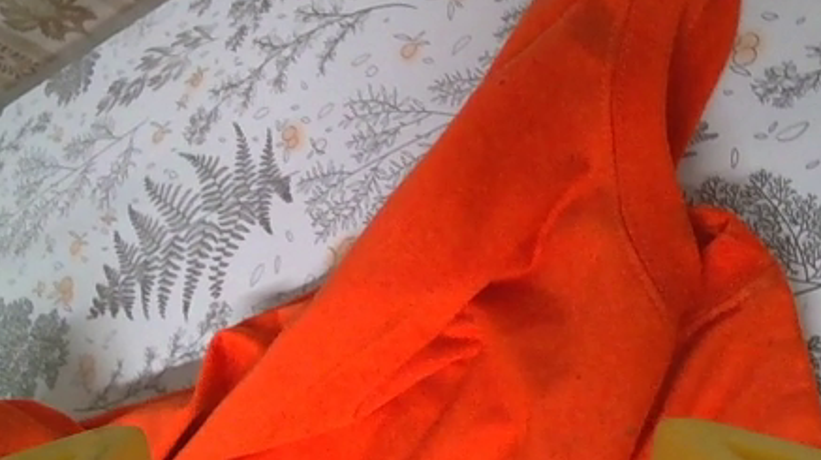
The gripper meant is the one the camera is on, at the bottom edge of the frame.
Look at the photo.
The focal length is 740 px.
Operator: gripper to the orange t-shirt at <538, 425>: go left or go right?
Robot: For the orange t-shirt at <538, 425>, it's right.
Operator: How far in the gripper's pointing direction does the orange t-shirt at <538, 425> lie beyond the fingertips? Report lengths in inches. Round it.
Robot: 4 inches from the fingertips.
